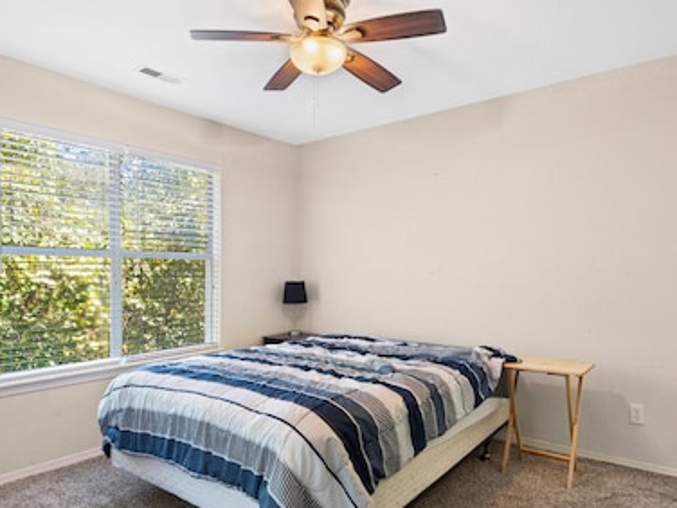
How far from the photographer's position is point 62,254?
3294mm

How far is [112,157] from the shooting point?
143 inches

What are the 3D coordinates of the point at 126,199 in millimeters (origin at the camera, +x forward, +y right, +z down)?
(3711, -1623, -417)

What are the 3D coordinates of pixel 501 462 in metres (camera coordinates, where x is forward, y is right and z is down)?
(3.22, 1.09, 1.39)

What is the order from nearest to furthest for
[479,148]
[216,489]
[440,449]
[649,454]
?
[216,489] < [440,449] < [649,454] < [479,148]

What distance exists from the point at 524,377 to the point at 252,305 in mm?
2472

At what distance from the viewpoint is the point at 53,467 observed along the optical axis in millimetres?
3121

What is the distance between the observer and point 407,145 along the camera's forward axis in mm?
4257

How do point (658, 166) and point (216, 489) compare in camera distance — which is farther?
point (658, 166)

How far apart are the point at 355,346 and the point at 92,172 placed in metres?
2.29

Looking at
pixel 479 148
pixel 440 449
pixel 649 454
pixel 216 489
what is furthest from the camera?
pixel 479 148

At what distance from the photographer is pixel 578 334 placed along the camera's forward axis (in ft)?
11.0

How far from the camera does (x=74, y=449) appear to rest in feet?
10.7

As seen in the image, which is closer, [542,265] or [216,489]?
[216,489]

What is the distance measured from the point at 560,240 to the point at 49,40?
11.4 feet

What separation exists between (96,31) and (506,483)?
3.53 meters

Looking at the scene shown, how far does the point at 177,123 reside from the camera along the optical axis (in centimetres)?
401

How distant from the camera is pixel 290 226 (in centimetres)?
503

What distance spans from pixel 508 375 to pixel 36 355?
3.19 meters

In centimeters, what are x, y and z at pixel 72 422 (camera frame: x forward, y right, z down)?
(326, -181, 115)

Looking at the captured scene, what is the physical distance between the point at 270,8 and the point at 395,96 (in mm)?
1461

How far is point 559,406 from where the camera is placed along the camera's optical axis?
11.1ft
